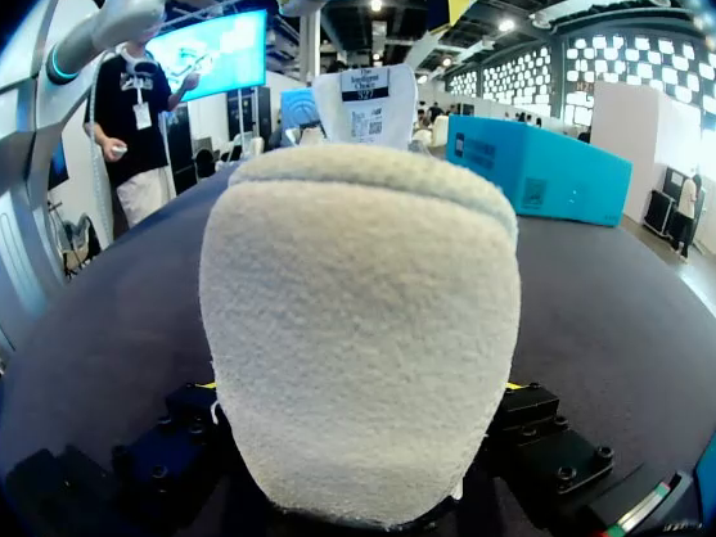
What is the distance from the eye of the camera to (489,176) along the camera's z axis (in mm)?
414

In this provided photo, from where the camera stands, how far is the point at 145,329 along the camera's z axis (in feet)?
0.537

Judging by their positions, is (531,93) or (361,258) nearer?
(361,258)

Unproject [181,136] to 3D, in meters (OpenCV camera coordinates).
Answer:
(-1.874, -1.404, 2.178)

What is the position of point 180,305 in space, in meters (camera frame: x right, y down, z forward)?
(-0.149, 0.030, 0.191)

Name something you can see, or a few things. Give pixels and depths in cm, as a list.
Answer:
- fleecy heel collar (359, 344): 4.4 cm

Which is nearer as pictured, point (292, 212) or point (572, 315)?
point (292, 212)

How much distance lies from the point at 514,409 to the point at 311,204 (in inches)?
2.89

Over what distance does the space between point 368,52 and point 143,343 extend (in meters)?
7.162

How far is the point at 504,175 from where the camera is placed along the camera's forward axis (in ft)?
1.192

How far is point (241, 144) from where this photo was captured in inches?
124.03

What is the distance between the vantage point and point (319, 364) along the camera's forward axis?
4.5cm

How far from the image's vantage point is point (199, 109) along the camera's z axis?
2853 millimetres

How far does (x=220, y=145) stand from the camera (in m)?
3.493

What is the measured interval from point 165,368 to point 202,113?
4.171m

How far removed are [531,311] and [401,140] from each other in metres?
0.160

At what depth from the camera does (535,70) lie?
382.2 centimetres

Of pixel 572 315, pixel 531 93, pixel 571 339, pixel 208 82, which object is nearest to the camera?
pixel 571 339
